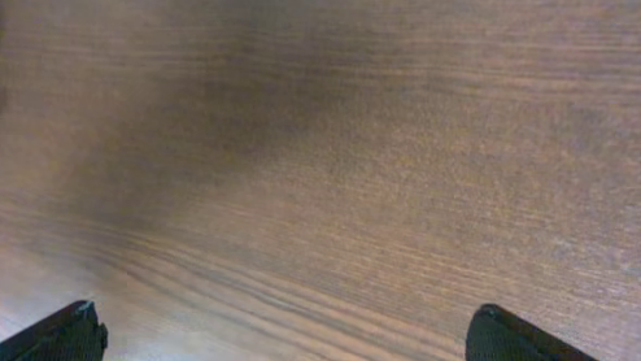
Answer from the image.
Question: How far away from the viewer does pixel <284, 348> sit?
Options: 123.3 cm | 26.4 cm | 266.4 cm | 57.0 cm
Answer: 26.4 cm

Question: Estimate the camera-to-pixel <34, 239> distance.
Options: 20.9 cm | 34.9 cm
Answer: 34.9 cm

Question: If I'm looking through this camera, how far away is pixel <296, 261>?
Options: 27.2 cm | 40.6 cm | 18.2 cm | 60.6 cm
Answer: 27.2 cm

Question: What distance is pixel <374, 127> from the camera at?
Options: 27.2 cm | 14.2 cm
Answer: 27.2 cm

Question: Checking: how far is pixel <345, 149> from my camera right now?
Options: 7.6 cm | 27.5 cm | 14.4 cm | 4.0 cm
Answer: 27.5 cm

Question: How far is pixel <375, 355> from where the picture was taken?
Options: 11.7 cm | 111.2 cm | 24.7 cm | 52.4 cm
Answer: 24.7 cm

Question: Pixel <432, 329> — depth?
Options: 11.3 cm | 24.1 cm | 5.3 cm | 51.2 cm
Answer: 24.1 cm

